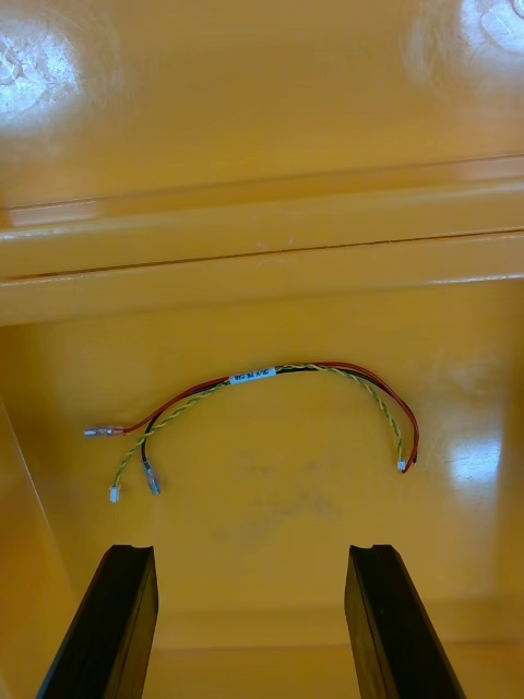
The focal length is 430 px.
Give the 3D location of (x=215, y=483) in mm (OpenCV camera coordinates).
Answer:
(-21, 76, 245)

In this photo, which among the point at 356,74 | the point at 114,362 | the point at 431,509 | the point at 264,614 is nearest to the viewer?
the point at 356,74

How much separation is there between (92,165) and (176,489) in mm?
174

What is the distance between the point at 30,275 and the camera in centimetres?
13.8

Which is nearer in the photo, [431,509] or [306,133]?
[306,133]

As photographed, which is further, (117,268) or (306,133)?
(306,133)

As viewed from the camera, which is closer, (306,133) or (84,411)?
(306,133)

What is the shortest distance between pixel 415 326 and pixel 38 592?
0.26 metres

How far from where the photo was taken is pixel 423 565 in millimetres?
266

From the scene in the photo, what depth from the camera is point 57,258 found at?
13.5 centimetres

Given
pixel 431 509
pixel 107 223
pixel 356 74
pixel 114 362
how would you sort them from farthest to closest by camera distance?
pixel 431 509 > pixel 114 362 > pixel 356 74 > pixel 107 223

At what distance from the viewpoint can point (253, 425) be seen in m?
0.23

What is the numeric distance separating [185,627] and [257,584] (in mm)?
66

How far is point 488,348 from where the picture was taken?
21.1 cm

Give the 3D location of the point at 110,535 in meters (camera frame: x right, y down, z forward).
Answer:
(-0.087, 0.115, 0.263)

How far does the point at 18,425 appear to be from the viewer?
23.4 cm

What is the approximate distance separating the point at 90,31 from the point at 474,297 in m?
0.20

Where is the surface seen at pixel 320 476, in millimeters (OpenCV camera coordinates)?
(38, 72, 242)

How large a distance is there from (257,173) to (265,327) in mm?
70

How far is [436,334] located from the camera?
0.21 m

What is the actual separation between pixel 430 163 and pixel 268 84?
0.07 metres

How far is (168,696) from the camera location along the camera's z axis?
28.8 centimetres

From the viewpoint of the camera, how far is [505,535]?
25.6cm
